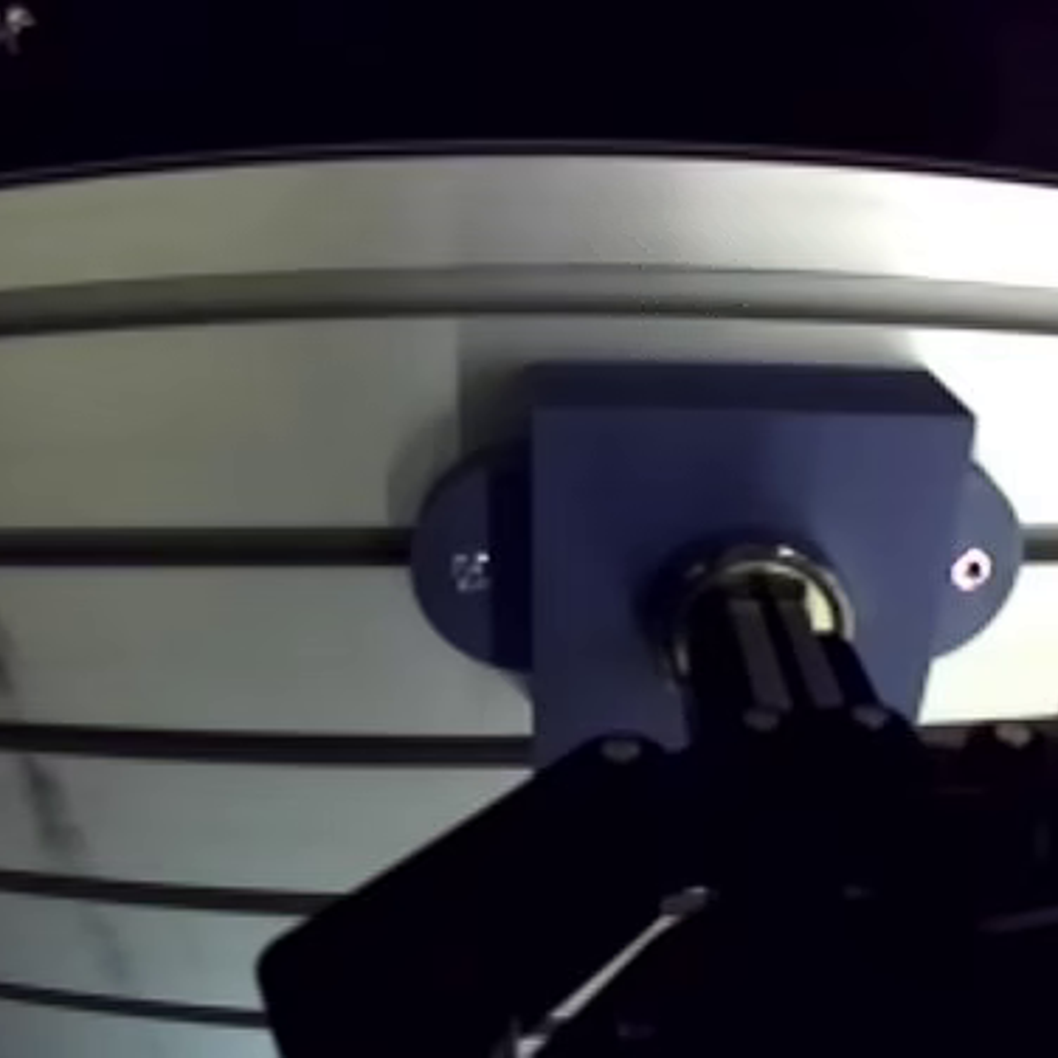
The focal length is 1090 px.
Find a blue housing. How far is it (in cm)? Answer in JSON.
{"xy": [626, 465], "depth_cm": 17.4}
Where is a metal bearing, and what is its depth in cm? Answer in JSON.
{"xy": [716, 572], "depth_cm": 17.7}
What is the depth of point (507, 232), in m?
0.180
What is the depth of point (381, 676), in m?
0.220
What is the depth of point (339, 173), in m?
0.174
